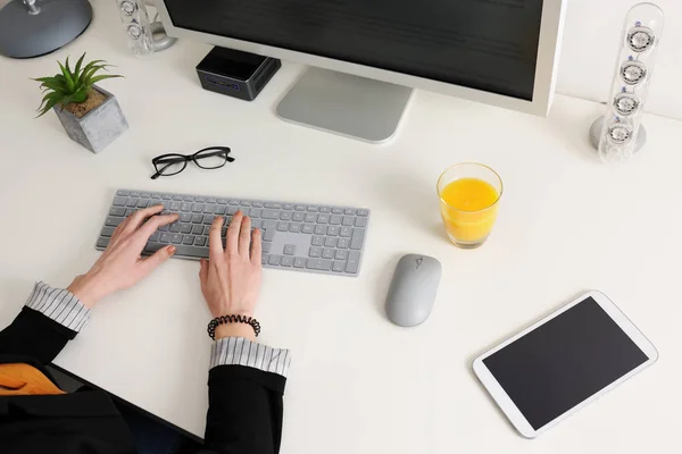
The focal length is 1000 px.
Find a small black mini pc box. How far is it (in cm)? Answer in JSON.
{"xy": [236, 73], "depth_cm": 170.7}
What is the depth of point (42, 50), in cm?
188.6
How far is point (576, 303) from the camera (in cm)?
141.4
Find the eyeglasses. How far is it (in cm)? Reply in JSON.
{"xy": [198, 158], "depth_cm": 165.3}
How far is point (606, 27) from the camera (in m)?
1.533
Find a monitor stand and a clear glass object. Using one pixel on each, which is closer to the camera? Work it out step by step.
Monitor stand: pixel (346, 104), depth ~ 167.4 cm
Clear glass object: pixel (466, 194), depth ~ 149.9 cm
Depths: 149.9 < 167.4
Answer: clear glass object
